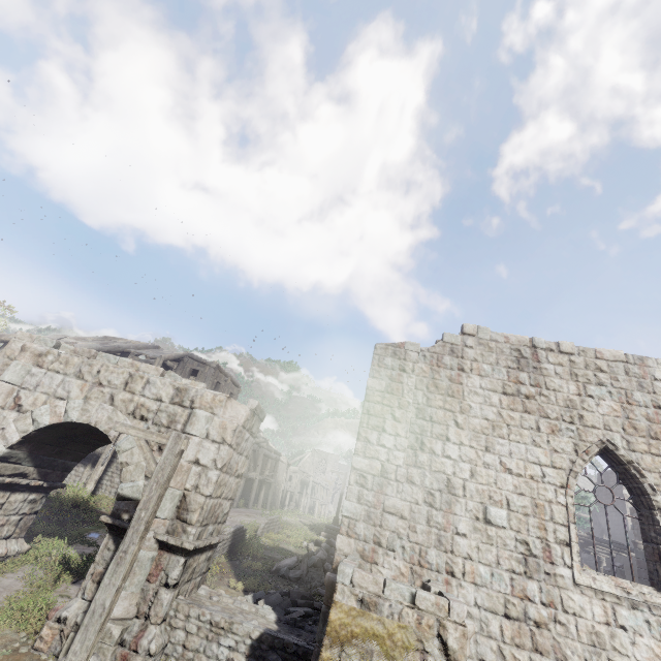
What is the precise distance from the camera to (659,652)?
6.56m

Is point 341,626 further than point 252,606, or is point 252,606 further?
point 252,606

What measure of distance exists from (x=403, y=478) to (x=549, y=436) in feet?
13.5

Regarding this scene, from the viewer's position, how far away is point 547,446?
857cm

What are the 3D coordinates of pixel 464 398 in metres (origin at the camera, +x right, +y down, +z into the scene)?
(3.77, 1.90, 9.30)

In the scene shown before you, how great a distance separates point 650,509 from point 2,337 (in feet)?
90.8

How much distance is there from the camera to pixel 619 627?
6801 mm

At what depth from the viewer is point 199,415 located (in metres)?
8.73

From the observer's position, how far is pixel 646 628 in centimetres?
676

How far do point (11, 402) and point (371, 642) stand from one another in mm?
10610

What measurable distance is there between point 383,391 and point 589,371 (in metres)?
5.91

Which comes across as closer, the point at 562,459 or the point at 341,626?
the point at 341,626

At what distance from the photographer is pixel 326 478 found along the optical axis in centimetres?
6662

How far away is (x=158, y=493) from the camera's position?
20.4ft

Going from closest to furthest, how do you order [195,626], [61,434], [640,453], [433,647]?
[433,647] < [195,626] < [640,453] < [61,434]

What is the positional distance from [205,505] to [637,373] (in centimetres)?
1209

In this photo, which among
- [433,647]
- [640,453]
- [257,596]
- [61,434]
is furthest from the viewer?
[257,596]

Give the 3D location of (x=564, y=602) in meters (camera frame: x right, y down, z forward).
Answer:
(5.00, 5.82, 7.07)

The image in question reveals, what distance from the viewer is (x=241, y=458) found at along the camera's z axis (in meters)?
9.99

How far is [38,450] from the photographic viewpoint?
30.5ft

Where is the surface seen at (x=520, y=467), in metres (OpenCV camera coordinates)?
(4.81, 3.47, 8.39)

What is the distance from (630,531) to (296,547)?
115 feet
